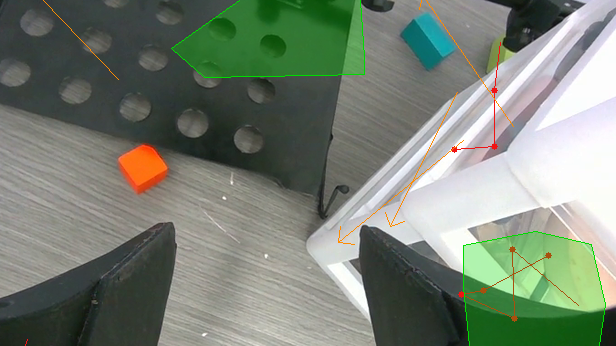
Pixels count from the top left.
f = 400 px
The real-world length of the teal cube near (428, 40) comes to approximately 5.0 centimetres.
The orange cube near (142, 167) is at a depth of 27.4 centimetres.
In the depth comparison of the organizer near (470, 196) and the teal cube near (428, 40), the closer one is the organizer.
